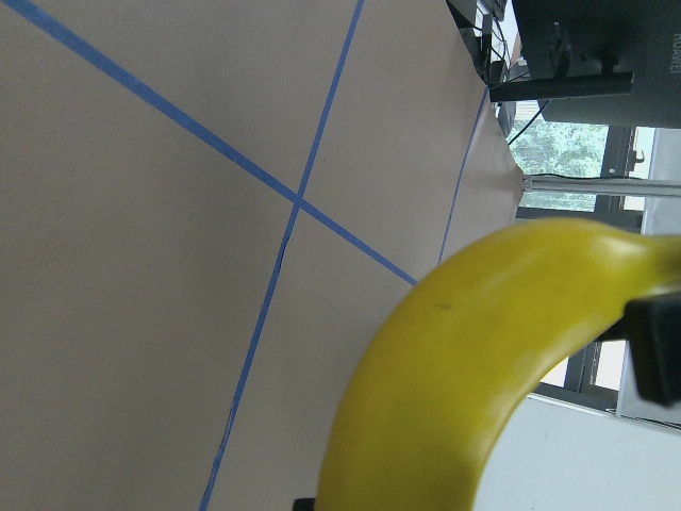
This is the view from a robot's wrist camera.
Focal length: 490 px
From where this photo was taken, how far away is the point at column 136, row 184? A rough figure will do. roughly 14 in
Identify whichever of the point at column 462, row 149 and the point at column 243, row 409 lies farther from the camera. the point at column 462, row 149
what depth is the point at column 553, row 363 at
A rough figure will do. roughly 5 in
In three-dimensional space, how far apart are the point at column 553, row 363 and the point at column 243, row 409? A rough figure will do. roughly 16 in
